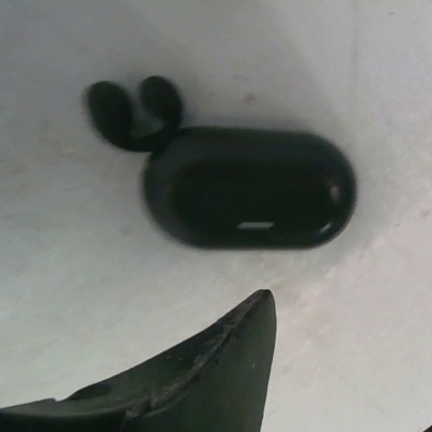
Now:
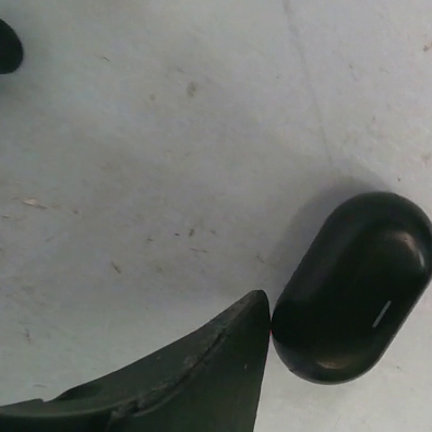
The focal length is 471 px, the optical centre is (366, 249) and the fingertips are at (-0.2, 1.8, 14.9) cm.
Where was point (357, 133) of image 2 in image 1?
[375, 178]
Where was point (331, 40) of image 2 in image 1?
[380, 95]
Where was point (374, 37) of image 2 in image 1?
[416, 104]
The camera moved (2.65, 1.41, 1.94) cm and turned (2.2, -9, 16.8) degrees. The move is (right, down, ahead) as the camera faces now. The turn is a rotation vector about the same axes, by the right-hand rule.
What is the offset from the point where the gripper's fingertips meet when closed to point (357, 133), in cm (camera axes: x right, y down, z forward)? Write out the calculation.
In image 1: (375, 178)
Lens distortion: small
With the camera's turn undone = (375, 178) rotated by (-2.2, 9, -16.8) degrees = (430, 185)
Disparity in x = 430 - 357 = 73 px
Pixels from centre = 430 - 366 = 64 px
Depth = (focal length * move right - pixels from centre * move ahead) / disparity = (471 * 2.65 - 64 * 1.94) / 73 = (1248.15 - 124.16) / 73 = 1123.99 / 73 = 15.4 cm
Right of the camera = (x - centre x) * depth / focal length = (357 - 366) * 15.4 / 471 = -0.3 cm
Down from the camera = (y - centre y) * depth / focal length = (133 - 249) * 15.4 / 471 = -3.8 cm
From the fingertips = (right, down, depth) - fingertips = (-0.3, -3.8, 15.4) - (-0.2, 1.8, 14.9) = (-0.1, -5.6, 0.5) cm
Is that point where the fingertips would close? no
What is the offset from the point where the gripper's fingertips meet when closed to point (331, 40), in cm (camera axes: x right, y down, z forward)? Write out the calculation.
In image 1: (380, 95)
Lens distortion: small
With the camera's turn undone = (380, 95) rotated by (-2.2, 9, -16.8) degrees = (411, 105)
Disparity in x = 411 - 331 = 80 px
Pixels from centre = 411 - 366 = 45 px
Depth = (focal length * move right - pixels from centre * move ahead) / disparity = (471 * 2.65 - 45 * 1.94) / 80 = (1248.15 - 87.3) / 80 = 1160.85 / 80 = 14.5 cm
Right of the camera = (x - centre x) * depth / focal length = (331 - 366) * 14.5 / 471 = -1.1 cm
Down from the camera = (y - centre y) * depth / focal length = (40 - 249) * 14.5 / 471 = -6.4 cm
From the fingertips = (right, down, depth) - fingertips = (-1.1, -6.4, 14.5) - (-0.2, 1.8, 14.9) = (-0.9, -8.2, -0.4) cm
Is that point where the fingertips would close? no
